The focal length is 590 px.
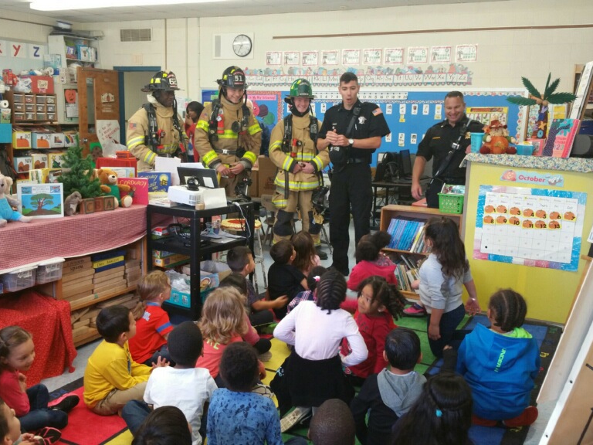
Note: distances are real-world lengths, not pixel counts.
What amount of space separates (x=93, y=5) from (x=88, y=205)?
565cm

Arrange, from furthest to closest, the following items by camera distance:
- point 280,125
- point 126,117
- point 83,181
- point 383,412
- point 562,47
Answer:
point 126,117, point 562,47, point 280,125, point 83,181, point 383,412

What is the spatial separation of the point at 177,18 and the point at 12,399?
8.17 m

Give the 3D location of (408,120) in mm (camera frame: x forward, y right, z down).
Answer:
(8576, 1617, -1475)

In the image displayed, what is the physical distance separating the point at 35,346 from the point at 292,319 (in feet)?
5.48

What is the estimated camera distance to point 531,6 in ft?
25.0

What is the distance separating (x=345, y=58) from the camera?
8.73 m

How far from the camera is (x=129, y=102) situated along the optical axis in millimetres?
11054

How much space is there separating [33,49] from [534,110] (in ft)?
25.6

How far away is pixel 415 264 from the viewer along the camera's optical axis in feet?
17.3

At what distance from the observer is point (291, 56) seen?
9067mm

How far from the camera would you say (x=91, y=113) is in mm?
10268

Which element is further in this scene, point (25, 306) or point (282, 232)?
point (282, 232)

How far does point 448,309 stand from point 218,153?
10.1 feet

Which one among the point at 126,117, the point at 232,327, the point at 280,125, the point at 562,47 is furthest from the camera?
the point at 126,117

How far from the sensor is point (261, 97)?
9367 millimetres

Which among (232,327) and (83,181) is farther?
(83,181)

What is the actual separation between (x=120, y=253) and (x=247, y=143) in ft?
7.20

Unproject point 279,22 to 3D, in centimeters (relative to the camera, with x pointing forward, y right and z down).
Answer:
(908, -26, -310)

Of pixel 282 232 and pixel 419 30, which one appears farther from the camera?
pixel 419 30

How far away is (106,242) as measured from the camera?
4.20 meters

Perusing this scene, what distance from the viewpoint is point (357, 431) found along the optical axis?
9.59 ft

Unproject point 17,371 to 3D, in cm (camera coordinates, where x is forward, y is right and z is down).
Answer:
(284, -138, 74)
